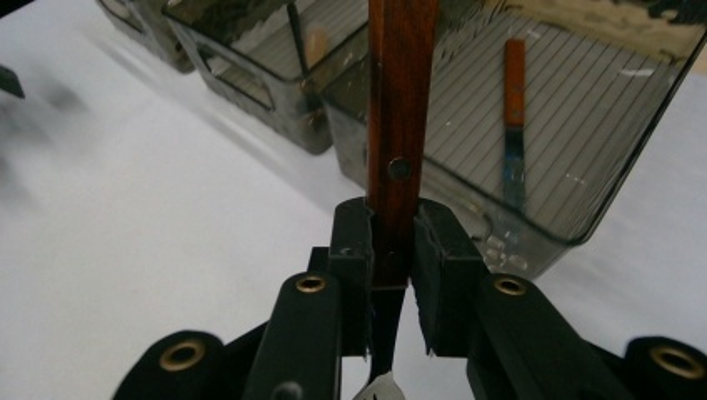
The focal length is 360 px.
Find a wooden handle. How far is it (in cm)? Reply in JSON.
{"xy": [401, 19], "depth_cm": 7.2}
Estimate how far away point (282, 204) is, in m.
0.266
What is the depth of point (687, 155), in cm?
24.8
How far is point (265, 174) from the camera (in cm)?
28.2
